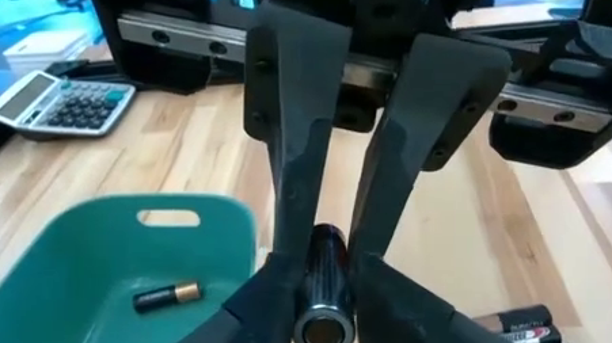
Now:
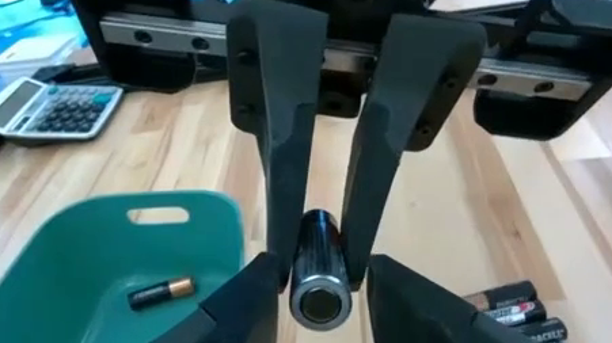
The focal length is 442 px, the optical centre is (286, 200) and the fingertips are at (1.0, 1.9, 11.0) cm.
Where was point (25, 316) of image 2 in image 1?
[29, 314]
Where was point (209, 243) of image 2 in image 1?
[218, 248]
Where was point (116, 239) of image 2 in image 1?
[123, 239]
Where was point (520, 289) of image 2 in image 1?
[534, 313]
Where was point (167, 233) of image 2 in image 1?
[176, 236]
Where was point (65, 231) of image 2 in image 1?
[73, 228]
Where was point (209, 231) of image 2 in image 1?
[219, 236]
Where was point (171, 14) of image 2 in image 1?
[190, 16]
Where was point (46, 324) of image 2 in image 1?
[50, 323]
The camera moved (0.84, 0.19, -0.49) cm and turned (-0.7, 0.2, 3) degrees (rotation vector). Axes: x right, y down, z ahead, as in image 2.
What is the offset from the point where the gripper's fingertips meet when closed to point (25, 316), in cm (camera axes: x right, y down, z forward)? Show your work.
Same point in image 1: (29, 314)
Lens distortion: small
Corrected for the turn = (29, 314) rotated by (0.7, -0.2, -3) degrees = (34, 322)
Disparity in x = 34 - 25 = 9 px, too small to triangulate
Estimated depth ≈ 27.8 cm
Right of the camera ≈ -16.6 cm
Down from the camera ≈ 7.4 cm
Offset = (right, down, depth) - fingertips = (-16.6, 7.4, 27.8) - (1.0, 1.9, 11.0) = (-17.6, 5.5, 16.8) cm
Would the fingertips close on that exact spot? no
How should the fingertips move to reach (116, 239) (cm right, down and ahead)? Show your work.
Same point in image 1: (123, 239)
Lens distortion: small
Corrected for the turn = (123, 239) rotated by (0.7, -0.2, -3) degrees = (124, 242)
Disparity in x = 124 - 116 = 8 px, too small to triangulate
Estimated depth ≈ 32.9 cm
Right of the camera = (x - centre x) × depth / focal length = (116 - 286) × 32.9 / 442 = -12.7 cm
Down from the camera = (y - centre y) × depth / focal length = (239 - 200) × 32.9 / 442 = 2.9 cm
Offset = (right, down, depth) - fingertips = (-12.7, 2.9, 32.9) - (1.0, 1.9, 11.0) = (-13.7, 1.0, 21.9) cm
Would the fingertips close on that exact spot? no
